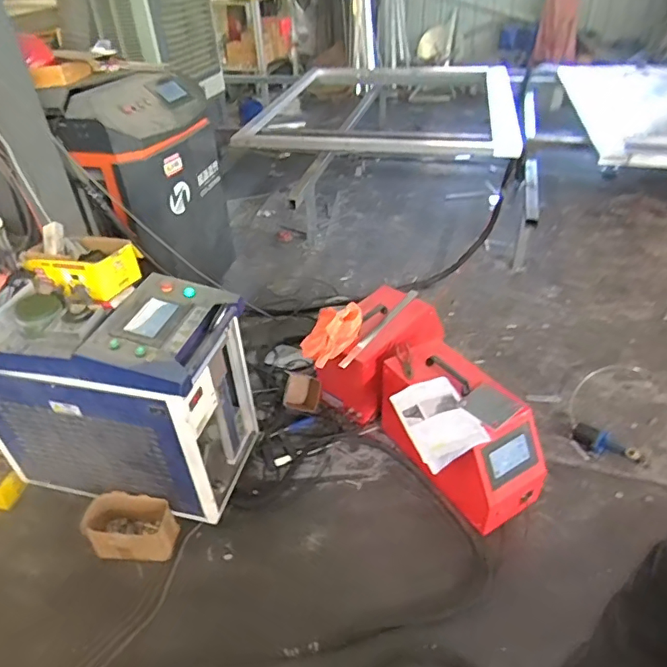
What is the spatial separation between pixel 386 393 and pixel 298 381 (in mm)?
420

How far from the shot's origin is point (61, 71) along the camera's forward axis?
1949 mm

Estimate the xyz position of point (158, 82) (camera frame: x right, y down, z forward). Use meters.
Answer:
(-0.734, -1.053, 2.158)

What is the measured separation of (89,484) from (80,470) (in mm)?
61

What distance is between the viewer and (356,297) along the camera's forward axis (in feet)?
8.879

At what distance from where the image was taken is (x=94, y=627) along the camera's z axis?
1451 mm

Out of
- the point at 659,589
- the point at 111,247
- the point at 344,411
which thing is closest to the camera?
the point at 659,589

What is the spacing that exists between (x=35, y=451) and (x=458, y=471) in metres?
1.339

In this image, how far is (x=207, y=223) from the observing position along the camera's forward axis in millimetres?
2348

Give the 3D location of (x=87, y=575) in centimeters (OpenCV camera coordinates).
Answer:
(-75.5, 74.3, 157.6)

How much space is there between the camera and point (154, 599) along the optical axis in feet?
4.934

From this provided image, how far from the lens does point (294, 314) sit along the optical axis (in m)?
2.477

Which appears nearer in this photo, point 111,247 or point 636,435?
point 111,247

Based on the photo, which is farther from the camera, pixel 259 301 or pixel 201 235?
pixel 259 301

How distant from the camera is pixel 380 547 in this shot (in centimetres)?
158.4

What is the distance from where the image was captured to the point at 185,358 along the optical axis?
4.332ft

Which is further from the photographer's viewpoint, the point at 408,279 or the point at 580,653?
the point at 408,279

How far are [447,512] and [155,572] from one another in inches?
36.69

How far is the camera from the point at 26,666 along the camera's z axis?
1383 mm

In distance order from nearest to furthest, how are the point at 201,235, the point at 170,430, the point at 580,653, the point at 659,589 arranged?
1. the point at 659,589
2. the point at 580,653
3. the point at 170,430
4. the point at 201,235

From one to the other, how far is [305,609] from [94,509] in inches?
27.20

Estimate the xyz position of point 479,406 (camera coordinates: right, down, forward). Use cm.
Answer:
(44.6, 22.3, 156.7)

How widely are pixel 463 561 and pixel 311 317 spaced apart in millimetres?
1317
